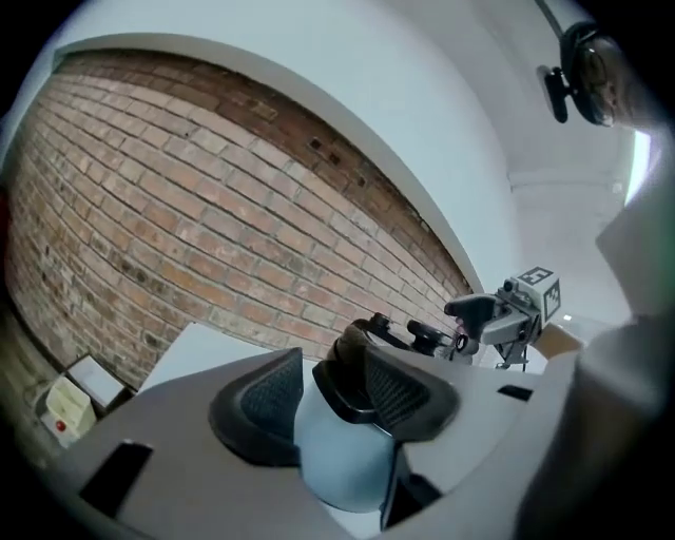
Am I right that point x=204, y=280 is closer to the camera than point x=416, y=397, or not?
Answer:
no
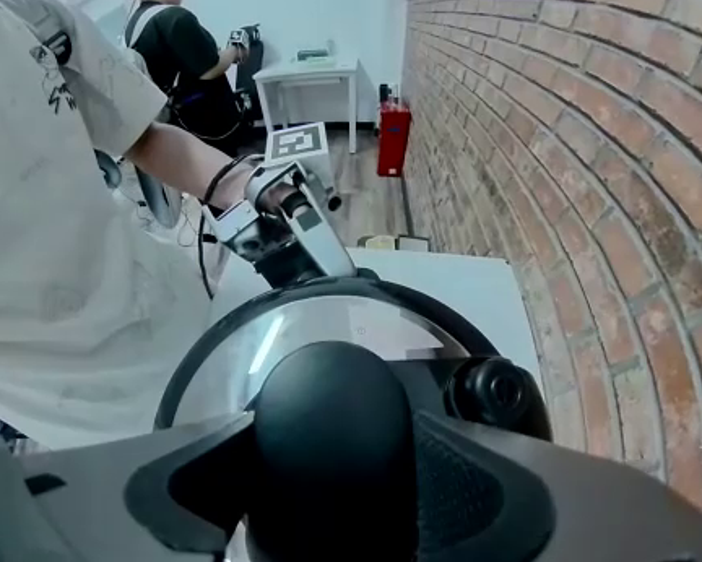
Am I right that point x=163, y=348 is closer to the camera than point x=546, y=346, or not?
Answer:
yes
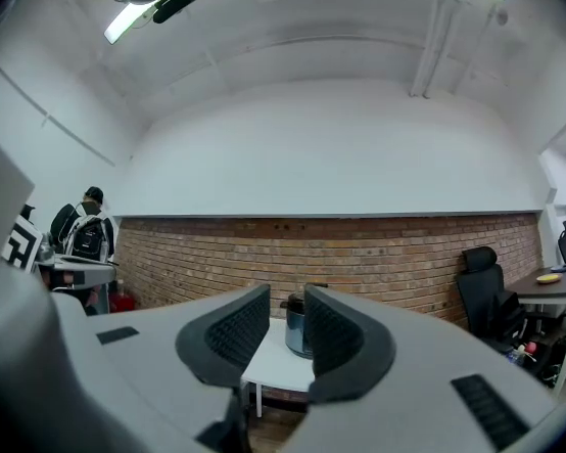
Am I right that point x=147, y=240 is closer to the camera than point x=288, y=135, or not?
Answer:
no
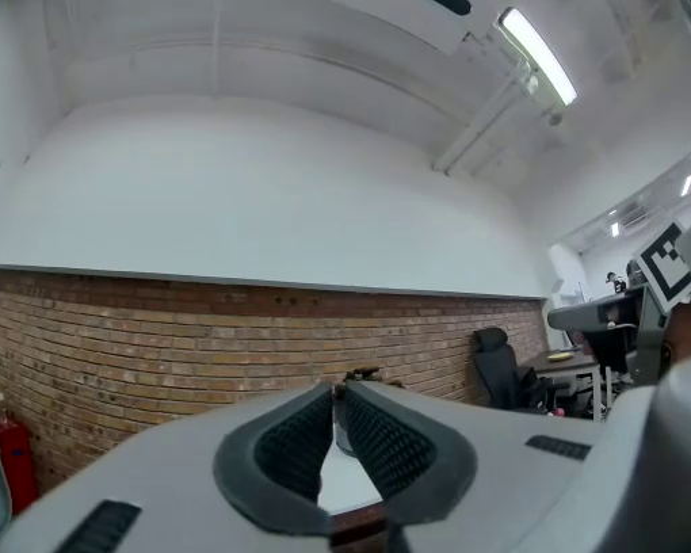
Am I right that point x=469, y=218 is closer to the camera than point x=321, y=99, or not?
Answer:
no
